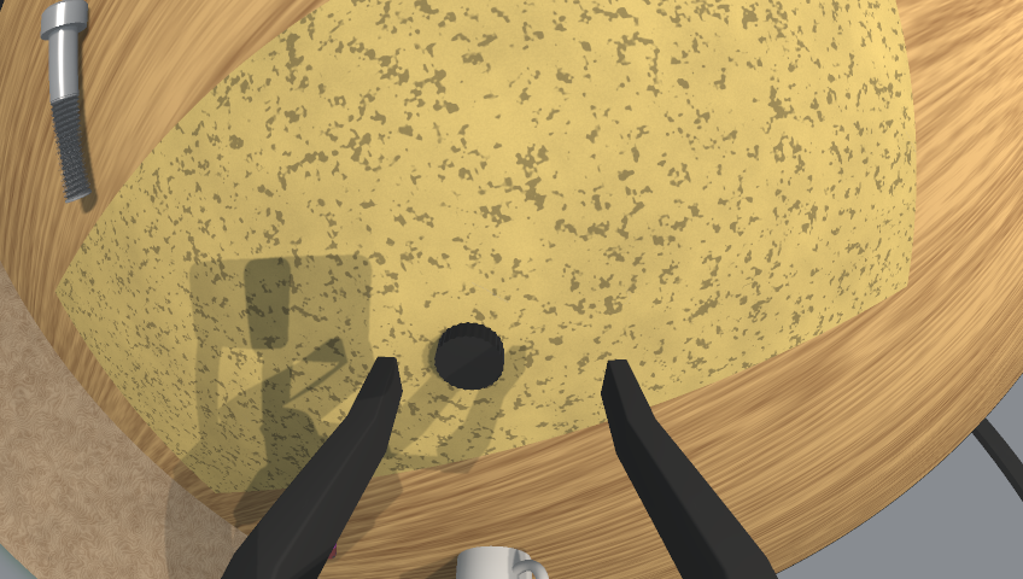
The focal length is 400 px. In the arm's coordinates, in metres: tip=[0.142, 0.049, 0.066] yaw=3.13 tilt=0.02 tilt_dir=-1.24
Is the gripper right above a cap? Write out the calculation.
Cap: pixel (469, 356)
Spot straight below the gripper: (503, 287)
Error right in the picture: about -0.015 m
Error up in the picture: about -0.029 m
Picture right, in the arm's axes = (cos(yaw), sin(yaw)) = (cos(3.13), sin(3.13)) = (-1.000, 0.012)
Picture up, in the arm's axes = (-sin(yaw), cos(yaw)) = (-0.012, -1.000)
Move = error right * picture right + error up * picture up = -0.015 * (-1.000, 0.012) + (-0.029) * (-0.012, -1.000) = (0.015, 0.029) m
Goal = tip + move = (0.142, 0.049) + (0.015, 0.029) = (0.157, 0.078) m
Length of the move = sqrt(0.015^2 + 0.029^2) = 0.033 m
Lined up (within 0.02 m)? 0.033 >= 0.02, so no
